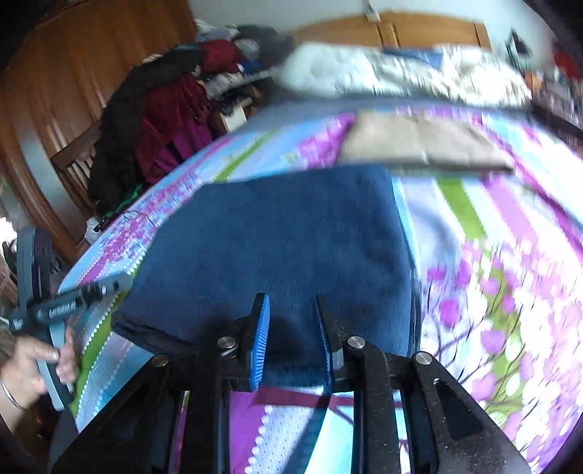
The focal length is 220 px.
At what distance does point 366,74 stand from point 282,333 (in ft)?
3.570

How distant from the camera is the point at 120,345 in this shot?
0.213m

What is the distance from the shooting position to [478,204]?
230 millimetres

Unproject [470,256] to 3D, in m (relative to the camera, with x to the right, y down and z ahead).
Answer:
(0.197, 0.013, 0.188)

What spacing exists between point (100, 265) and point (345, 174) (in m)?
0.557

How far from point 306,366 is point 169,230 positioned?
0.890 ft

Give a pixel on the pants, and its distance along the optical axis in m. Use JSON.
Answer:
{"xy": [284, 237], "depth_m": 0.209}

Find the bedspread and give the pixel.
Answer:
[492,255]

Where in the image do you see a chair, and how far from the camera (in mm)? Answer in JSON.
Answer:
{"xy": [164, 109], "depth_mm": 810}

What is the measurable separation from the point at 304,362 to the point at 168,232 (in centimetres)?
26.5

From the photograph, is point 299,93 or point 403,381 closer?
point 403,381

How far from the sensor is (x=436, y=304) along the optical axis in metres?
0.170

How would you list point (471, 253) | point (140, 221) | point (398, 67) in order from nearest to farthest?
point (471, 253), point (140, 221), point (398, 67)

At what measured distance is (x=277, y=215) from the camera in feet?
0.759

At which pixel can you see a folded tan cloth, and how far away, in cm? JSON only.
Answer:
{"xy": [419, 146], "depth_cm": 28.7}

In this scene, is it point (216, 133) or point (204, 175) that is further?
point (216, 133)

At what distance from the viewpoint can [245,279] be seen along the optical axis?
191 millimetres

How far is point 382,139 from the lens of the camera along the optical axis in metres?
0.340

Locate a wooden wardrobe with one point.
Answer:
(65, 80)

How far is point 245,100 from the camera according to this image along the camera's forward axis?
3.679 ft

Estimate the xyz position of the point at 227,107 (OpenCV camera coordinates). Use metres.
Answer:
(-0.354, -0.772, 1.064)

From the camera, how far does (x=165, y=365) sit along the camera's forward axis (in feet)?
0.203
